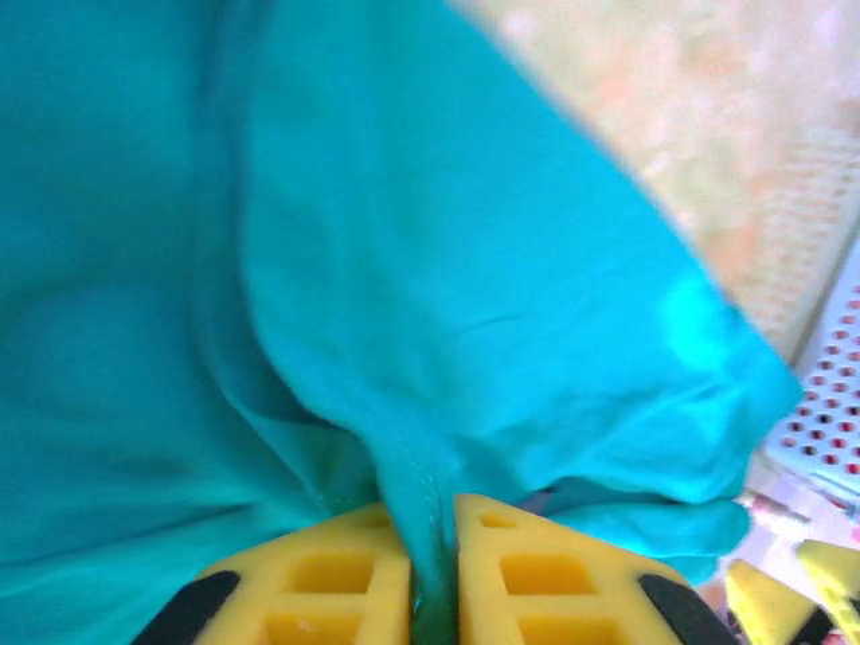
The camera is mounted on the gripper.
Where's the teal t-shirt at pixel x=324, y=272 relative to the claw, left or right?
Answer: Left, as far as I can tell.
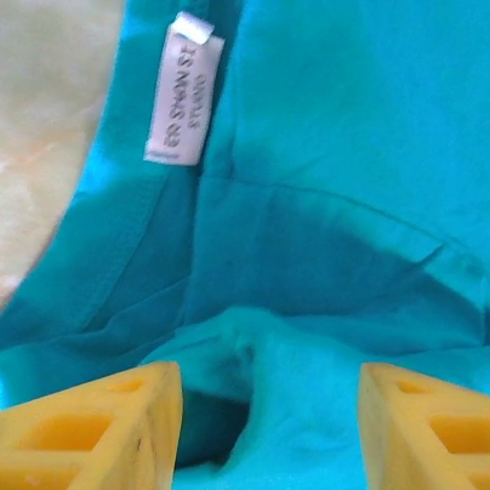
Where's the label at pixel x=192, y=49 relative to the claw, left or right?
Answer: Left, as far as I can tell.
